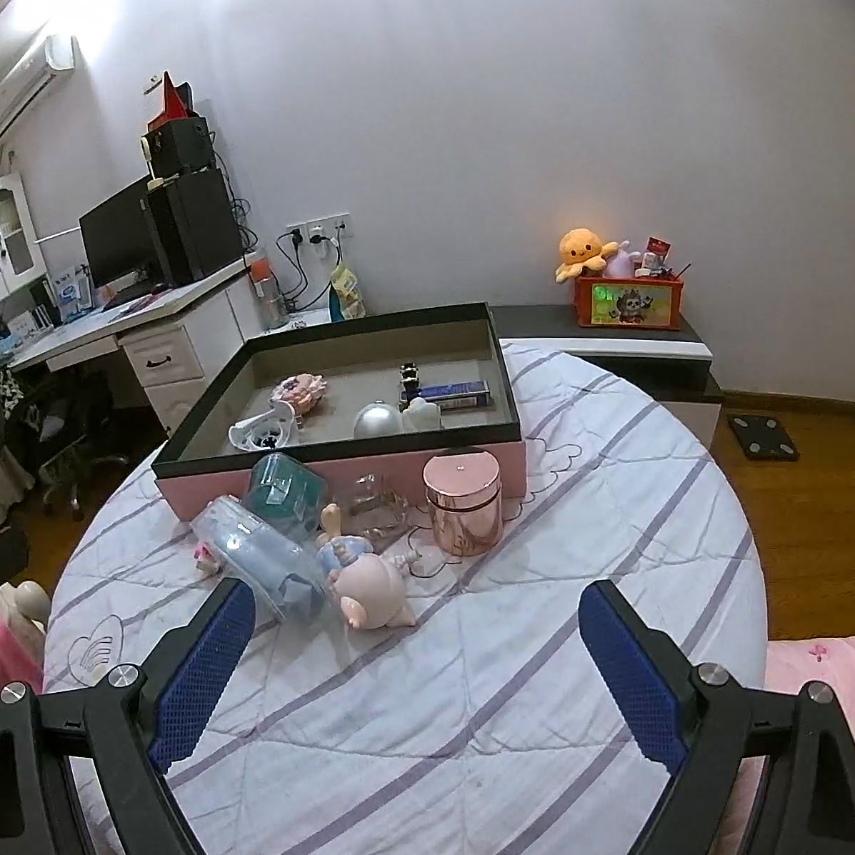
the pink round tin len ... 63 mm
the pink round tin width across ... 41 mm
